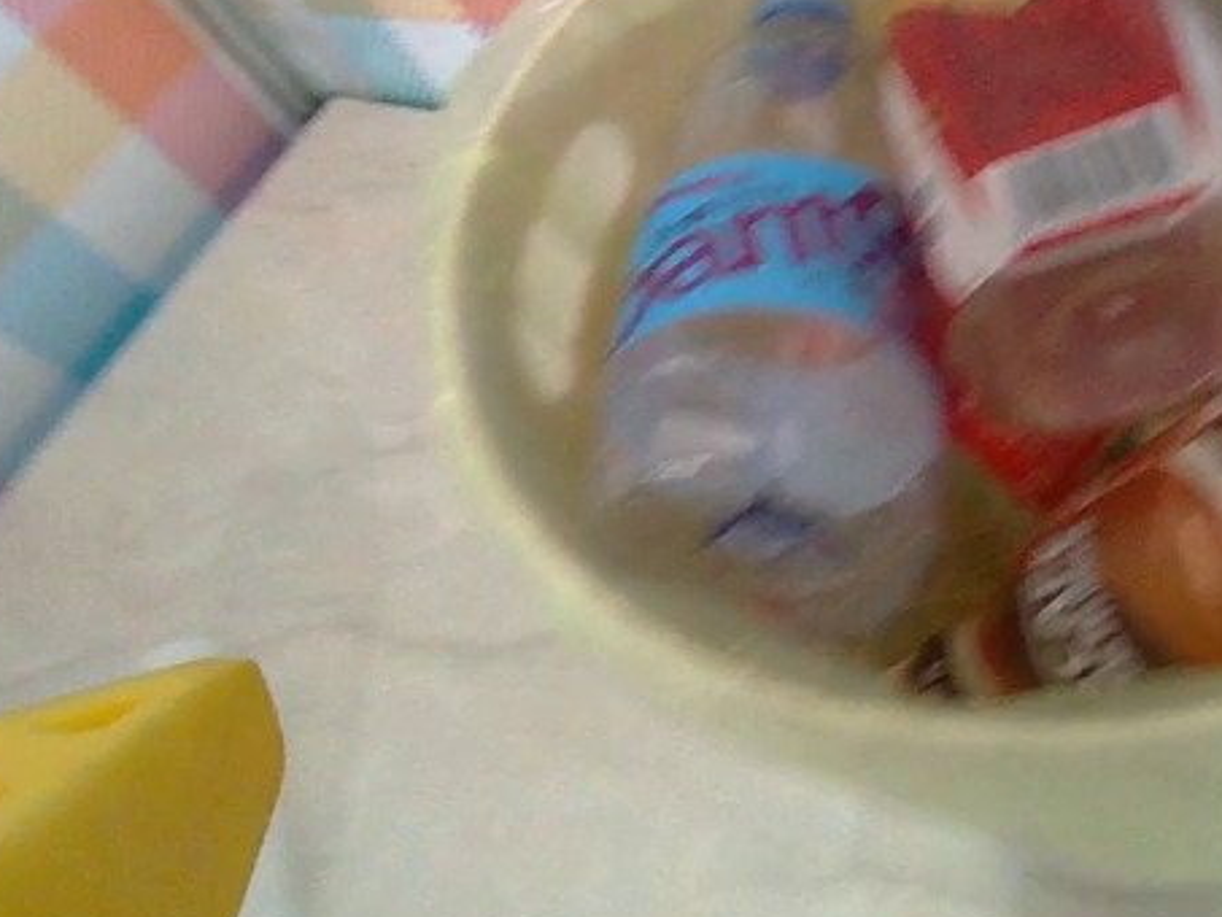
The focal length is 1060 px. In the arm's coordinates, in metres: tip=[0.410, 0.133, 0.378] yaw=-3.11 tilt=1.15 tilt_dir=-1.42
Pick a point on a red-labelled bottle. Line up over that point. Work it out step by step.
Red-labelled bottle: pixel (1050, 146)
Spot straight below the gripper: below the picture
Gap right in the picture ≈ 0.037 m
Gap up in the picture ≈ 0.107 m
Picture right, in the arm's axes = (cos(yaw), sin(yaw)) = (cos(-3.11), sin(-3.11)) = (-1.000, -0.032)
Picture up, in the arm's axes = (-sin(yaw), cos(yaw)) = (0.032, -1.000)
Move = gap right * picture right + gap up * picture up = 0.037 * (-1.000, -0.032) + 0.107 * (0.032, -1.000) = (-0.034, -0.108) m
Target = tip + move = (0.410, 0.133) + (-0.034, -0.108) = (0.376, 0.025) m
Length of the move = sqrt((-0.034)^2 + (-0.108)^2) = 0.113 m
Lined up to begin with (within 0.02 m)? 0.113 >= 0.02, so no
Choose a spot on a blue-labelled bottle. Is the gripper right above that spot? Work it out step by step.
Blue-labelled bottle: pixel (753, 335)
Spot straight below the gripper: below the picture
Gap right in the picture ≈ -0.021 m
Gap up in the picture ≈ 0.090 m
Picture right, in the arm's axes = (cos(yaw), sin(yaw)) = (cos(-3.11), sin(-3.11)) = (-1.000, -0.032)
Picture up, in the arm's axes = (-sin(yaw), cos(yaw)) = (0.032, -1.000)
Move = gap right * picture right + gap up * picture up = -0.021 * (-1.000, -0.032) + 0.090 * (0.032, -1.000) = (0.024, -0.089) m
Target = tip + move = (0.410, 0.133) + (0.024, -0.089) = (0.434, 0.044) m
Length of the move = sqrt(0.024^2 + (-0.089)^2) = 0.092 m
Lined up (within 0.02 m)? 0.092 >= 0.02, so no
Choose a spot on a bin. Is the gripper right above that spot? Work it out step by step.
Bin: pixel (497, 252)
Spot straight below the gripper: below the picture
Gap right in the picture ≈ -0.094 m
Gap up in the picture ≈ 0.147 m
Picture right, in the arm's axes = (cos(yaw), sin(yaw)) = (cos(-3.11), sin(-3.11)) = (-1.000, -0.032)
Picture up, in the arm's axes = (-sin(yaw), cos(yaw)) = (0.032, -1.000)
Move = gap right * picture right + gap up * picture up = -0.094 * (-1.000, -0.032) + 0.147 * (0.032, -1.000) = (0.099, -0.144) m
Target = tip + move = (0.410, 0.133) + (0.099, -0.144) = (0.509, -0.011) m
Length of the move = sqrt(0.099^2 + (-0.144)^2) = 0.175 m
Lined up (within 0.02 m)? 0.175 >= 0.02, so no
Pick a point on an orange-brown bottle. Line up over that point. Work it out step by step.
Orange-brown bottle: pixel (1169, 592)
Spot straight below the gripper: below the picture
Gap right in the picture ≈ 0.045 m
Gap up in the picture ≈ 0.050 m
Picture right, in the arm's axes = (cos(yaw), sin(yaw)) = (cos(-3.11), sin(-3.11)) = (-1.000, -0.032)
Picture up, in the arm's axes = (-sin(yaw), cos(yaw)) = (0.032, -1.000)
Move = gap right * picture right + gap up * picture up = 0.045 * (-1.000, -0.032) + 0.050 * (0.032, -1.000) = (-0.043, -0.051) m
Target = tip + move = (0.410, 0.133) + (-0.043, -0.051) = (0.367, 0.082) m
Length of the move = sqrt((-0.043)^2 + (-0.051)^2) = 0.067 m
Lined up to begin with (within 0.02 m)? 0.067 >= 0.02, so no
